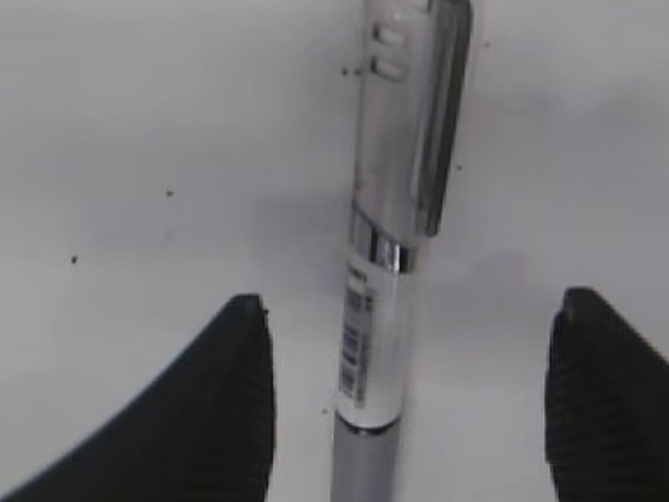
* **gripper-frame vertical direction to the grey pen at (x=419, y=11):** Up.
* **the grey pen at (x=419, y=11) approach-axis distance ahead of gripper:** 1.6 cm.
